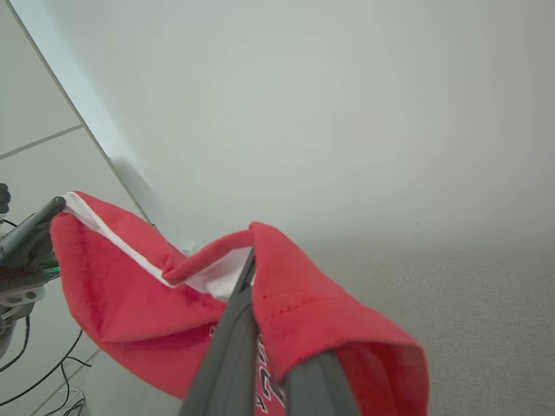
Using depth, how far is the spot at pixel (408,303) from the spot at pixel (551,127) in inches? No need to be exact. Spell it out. Eighteen inches.
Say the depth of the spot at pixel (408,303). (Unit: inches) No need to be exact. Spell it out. Sixteen inches.
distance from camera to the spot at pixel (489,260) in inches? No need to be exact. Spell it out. Seventeen inches.
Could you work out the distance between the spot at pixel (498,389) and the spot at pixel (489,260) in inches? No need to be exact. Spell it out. Eight inches.
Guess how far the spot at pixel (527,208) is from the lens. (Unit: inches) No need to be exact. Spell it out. Twenty-five inches.
